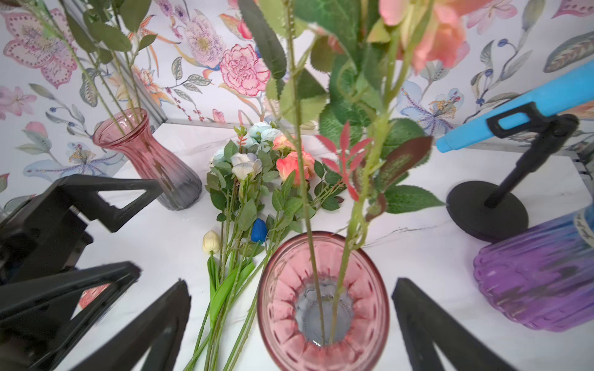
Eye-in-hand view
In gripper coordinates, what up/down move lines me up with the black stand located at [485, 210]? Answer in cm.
down: 12.2
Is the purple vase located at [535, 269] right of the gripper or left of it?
right
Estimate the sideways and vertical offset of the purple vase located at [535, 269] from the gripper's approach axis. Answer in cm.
right: 29.0; down: 11.4
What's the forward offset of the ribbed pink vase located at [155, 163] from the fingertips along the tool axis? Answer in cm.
33.4
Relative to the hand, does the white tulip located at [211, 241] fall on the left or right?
left
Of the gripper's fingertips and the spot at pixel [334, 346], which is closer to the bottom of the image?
the spot at pixel [334, 346]
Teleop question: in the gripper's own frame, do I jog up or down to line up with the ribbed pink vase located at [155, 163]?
down
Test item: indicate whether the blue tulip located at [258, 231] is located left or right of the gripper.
left
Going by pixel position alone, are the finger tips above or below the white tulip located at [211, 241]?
below
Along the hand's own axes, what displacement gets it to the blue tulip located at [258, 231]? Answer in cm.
left: 6.4; down: 18.0; forward: 25.7
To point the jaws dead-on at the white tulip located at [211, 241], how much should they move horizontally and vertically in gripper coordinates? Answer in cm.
left: 16.0; down: 20.3
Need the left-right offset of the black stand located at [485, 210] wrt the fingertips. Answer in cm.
right: 34.1
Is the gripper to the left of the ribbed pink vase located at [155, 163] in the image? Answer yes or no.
no
